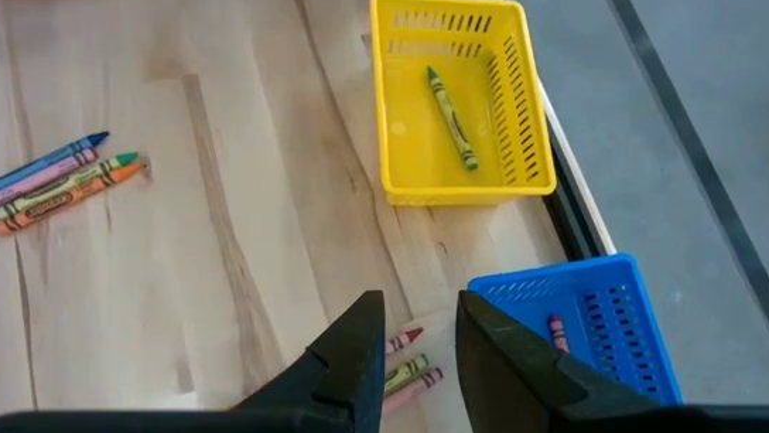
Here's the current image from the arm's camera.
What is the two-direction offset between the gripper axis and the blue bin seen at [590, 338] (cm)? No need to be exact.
Move the gripper 13 cm right and 12 cm down.

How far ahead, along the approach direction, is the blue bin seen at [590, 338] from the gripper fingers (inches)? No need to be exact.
Something like 7 in.

